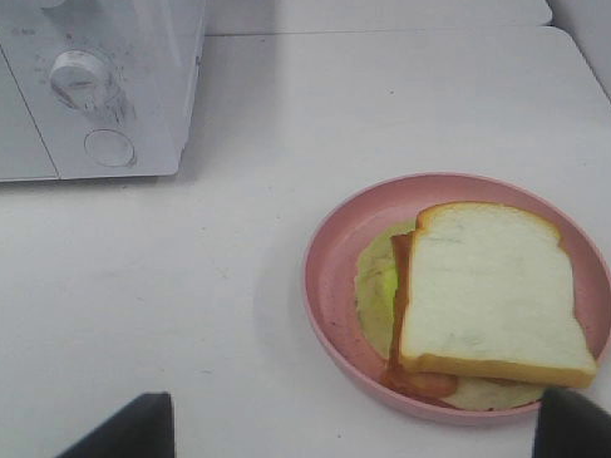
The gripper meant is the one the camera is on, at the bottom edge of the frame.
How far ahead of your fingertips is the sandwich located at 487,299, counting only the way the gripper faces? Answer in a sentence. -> The remaining forward travel before the fingers are even with the sandwich located at 487,299 is 24.6 centimeters.
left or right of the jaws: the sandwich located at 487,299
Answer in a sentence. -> In this image, the sandwich located at 487,299 sits on the gripper's right.
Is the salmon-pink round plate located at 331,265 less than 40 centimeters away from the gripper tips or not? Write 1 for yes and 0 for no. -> 1
